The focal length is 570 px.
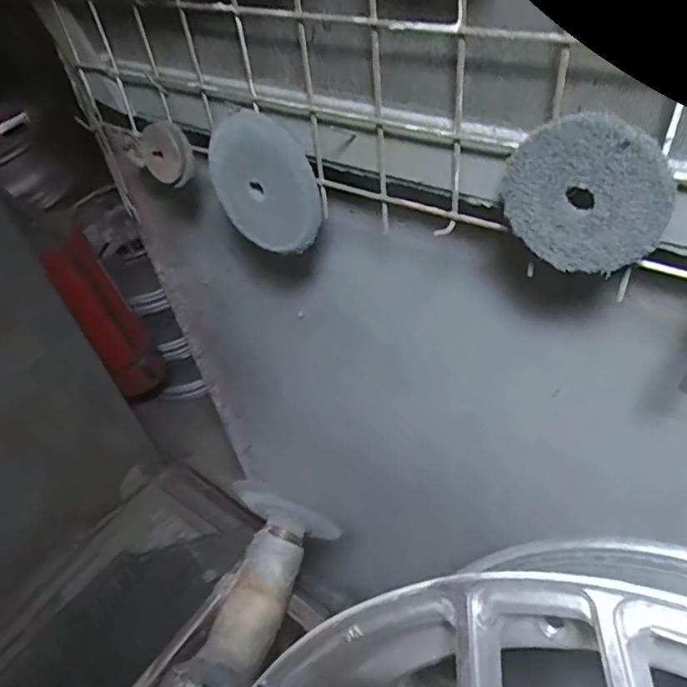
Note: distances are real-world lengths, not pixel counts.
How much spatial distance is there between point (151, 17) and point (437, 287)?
31.1 cm

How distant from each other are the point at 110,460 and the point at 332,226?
134.1 cm

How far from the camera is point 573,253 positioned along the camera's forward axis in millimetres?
317

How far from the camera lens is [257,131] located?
1.369 ft

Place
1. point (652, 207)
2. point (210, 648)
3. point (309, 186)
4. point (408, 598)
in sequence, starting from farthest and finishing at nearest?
1. point (210, 648)
2. point (309, 186)
3. point (408, 598)
4. point (652, 207)

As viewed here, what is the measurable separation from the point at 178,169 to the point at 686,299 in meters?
0.40

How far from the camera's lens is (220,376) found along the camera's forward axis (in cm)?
85.2

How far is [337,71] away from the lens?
37.1cm

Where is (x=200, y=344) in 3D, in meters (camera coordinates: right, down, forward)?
(-0.204, 0.002, 0.805)

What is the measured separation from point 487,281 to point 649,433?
0.17 metres

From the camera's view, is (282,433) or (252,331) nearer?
(252,331)

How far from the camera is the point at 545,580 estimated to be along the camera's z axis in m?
0.29

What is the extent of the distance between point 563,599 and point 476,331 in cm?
25.7

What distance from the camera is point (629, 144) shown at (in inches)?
10.41

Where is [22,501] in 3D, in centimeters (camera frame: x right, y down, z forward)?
(-76.3, 37.5, 134.3)

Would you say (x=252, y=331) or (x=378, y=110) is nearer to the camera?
(x=378, y=110)

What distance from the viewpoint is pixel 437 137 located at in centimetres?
33.5

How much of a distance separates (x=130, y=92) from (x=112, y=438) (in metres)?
1.27

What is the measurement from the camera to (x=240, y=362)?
31.96 inches

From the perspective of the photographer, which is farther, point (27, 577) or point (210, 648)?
point (27, 577)

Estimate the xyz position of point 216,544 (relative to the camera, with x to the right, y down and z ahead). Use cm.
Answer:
(-32.5, 51.2, 144.4)

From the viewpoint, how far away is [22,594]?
1333 millimetres

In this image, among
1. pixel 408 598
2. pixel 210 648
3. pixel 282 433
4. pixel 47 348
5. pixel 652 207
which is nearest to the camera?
pixel 652 207
